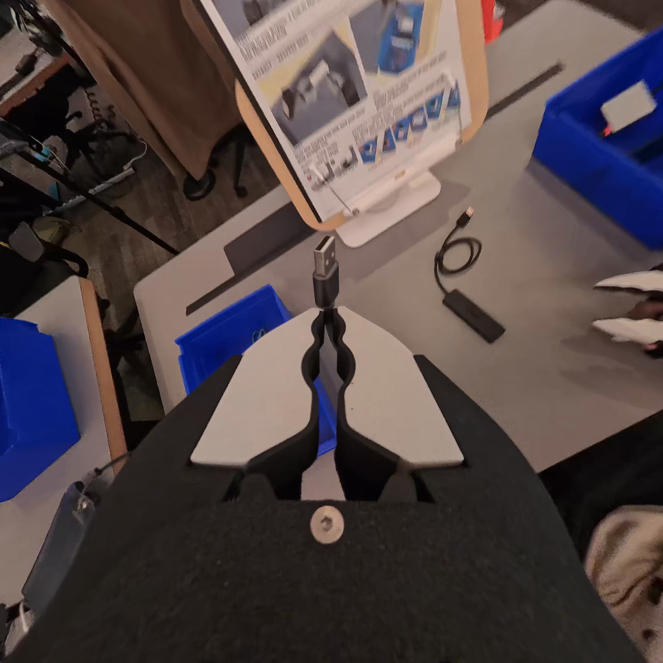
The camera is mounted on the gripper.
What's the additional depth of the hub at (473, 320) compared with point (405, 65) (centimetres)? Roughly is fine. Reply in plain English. About 10 centimeters further away.
